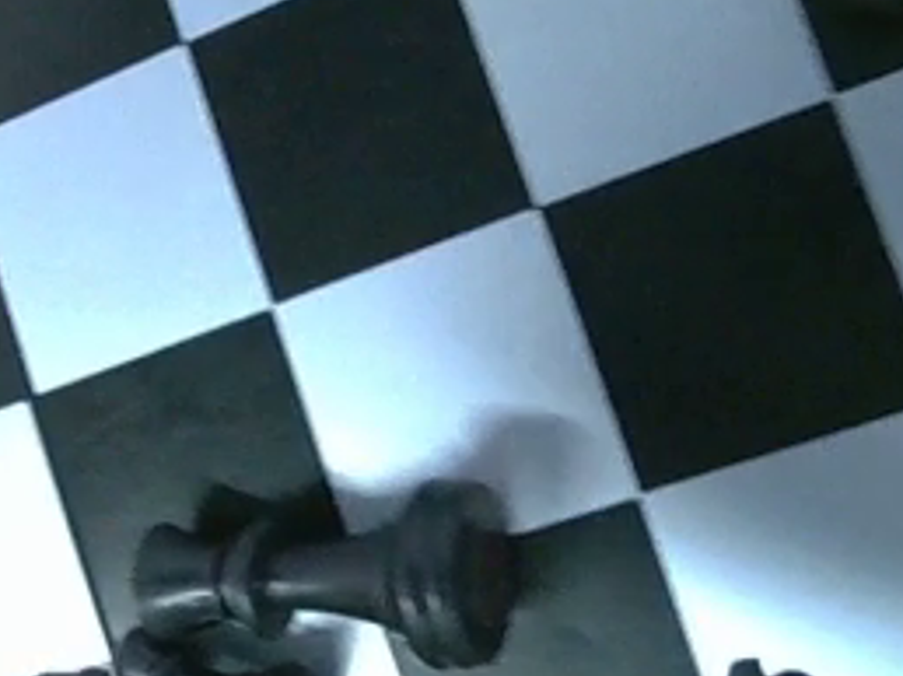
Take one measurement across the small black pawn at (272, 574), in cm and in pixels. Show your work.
Actual span: about 4.3 cm
Endpoints: (134, 574), (516, 574)
Span in pixels = 516 - 134 = 382 px
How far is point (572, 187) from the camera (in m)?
0.143
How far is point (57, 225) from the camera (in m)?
0.160
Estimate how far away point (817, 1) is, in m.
0.136
